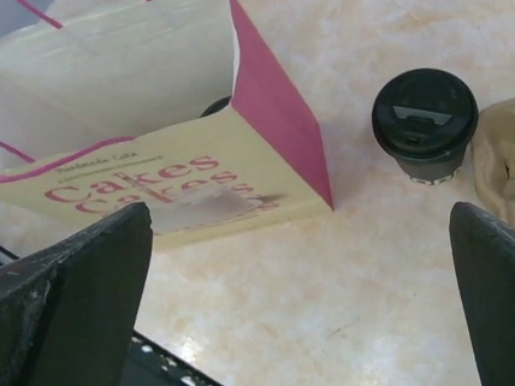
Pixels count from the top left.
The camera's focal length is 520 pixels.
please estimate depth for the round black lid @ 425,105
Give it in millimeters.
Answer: 444mm.
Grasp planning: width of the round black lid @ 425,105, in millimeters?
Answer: 87mm.
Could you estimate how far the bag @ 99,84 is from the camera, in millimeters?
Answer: 454mm.
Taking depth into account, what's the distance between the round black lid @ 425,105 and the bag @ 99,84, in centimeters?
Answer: 28.4cm.
